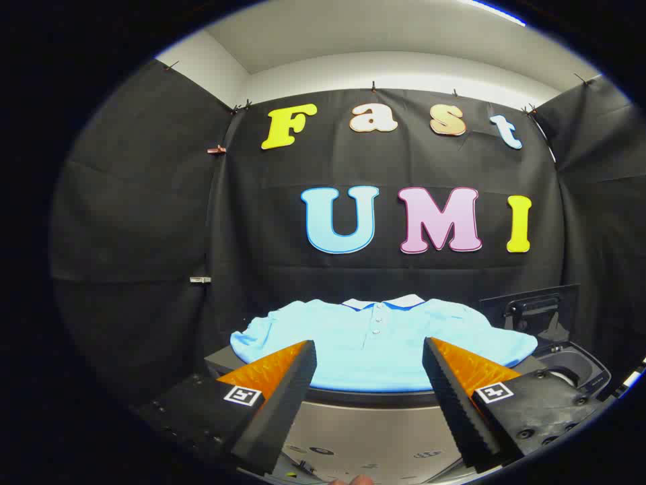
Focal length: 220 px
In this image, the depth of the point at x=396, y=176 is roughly 89.0 cm.
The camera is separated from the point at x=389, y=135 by 90.9 cm.
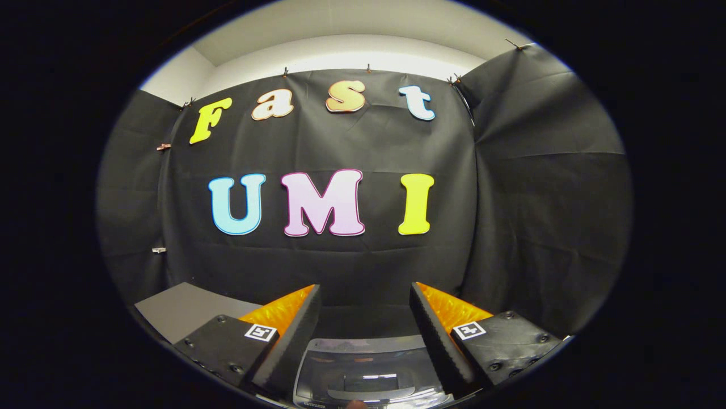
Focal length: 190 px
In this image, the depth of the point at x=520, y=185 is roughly 58.9 cm.
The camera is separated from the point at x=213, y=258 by 73.3 cm.
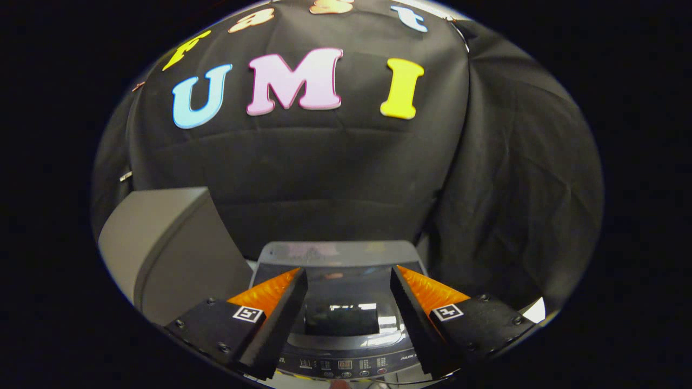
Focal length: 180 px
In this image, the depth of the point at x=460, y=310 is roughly 6.2 cm.
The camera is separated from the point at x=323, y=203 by 78.6 cm.
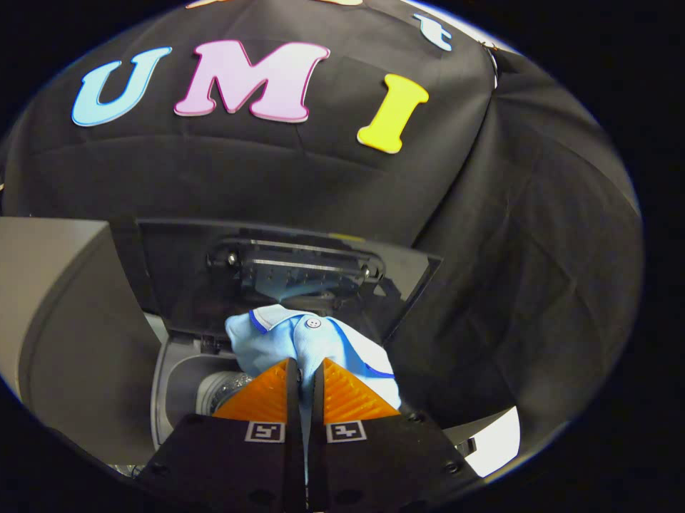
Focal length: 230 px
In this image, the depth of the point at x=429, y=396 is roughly 77.4 cm.
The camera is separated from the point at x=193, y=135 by 44.1 cm.
